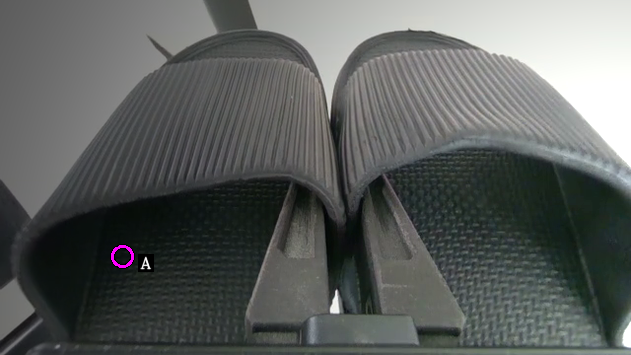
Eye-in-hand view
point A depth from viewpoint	11cm
